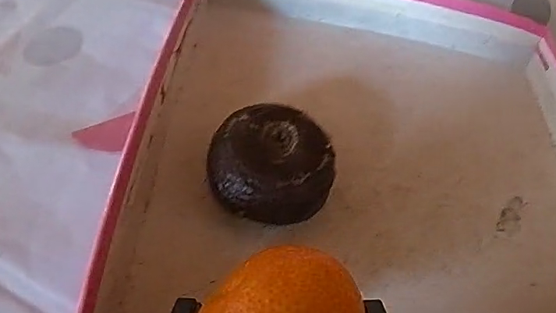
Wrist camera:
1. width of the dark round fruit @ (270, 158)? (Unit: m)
Around 0.041 metres
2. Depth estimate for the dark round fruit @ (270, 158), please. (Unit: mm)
Around 151 millimetres
